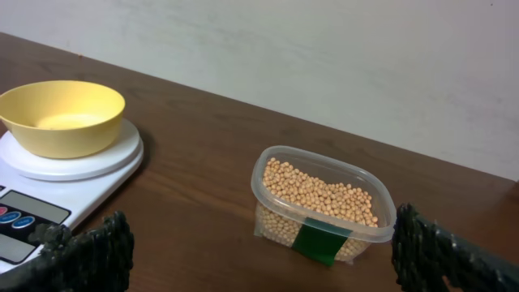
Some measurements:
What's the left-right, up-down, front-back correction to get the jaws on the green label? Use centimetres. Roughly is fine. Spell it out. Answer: Six centimetres to the right, then fourteen centimetres down, then fourteen centimetres forward.
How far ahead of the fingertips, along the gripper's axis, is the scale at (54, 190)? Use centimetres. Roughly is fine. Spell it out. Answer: Fifteen centimetres.
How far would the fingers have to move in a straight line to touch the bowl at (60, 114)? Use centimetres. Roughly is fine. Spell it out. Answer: Thirty-five centimetres.
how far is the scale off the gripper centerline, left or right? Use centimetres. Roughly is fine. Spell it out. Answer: Twenty-one centimetres to the left.
